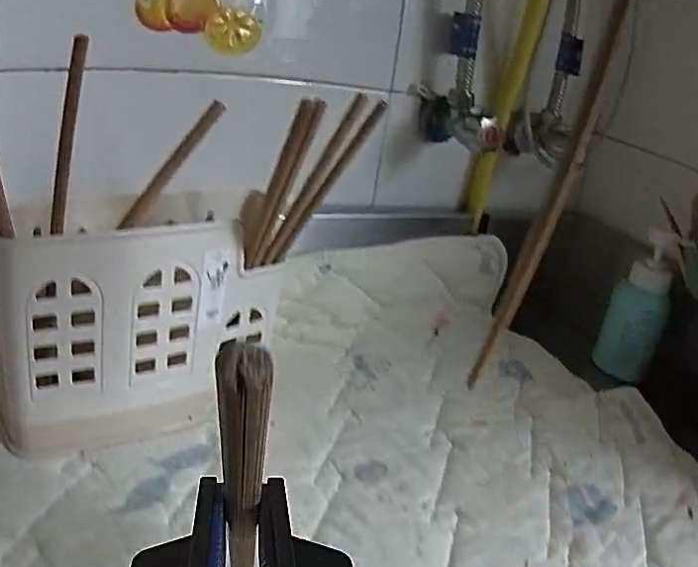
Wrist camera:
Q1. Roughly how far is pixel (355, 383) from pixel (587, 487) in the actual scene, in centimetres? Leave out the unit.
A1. 20

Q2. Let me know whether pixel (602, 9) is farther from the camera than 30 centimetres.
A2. yes

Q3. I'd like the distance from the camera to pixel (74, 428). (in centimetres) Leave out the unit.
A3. 34

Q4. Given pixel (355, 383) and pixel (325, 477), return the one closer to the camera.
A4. pixel (325, 477)

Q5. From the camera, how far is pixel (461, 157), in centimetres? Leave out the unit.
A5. 61

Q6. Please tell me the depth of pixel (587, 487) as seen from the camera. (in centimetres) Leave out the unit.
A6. 40

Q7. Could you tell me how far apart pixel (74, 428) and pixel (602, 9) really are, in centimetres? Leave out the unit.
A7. 71

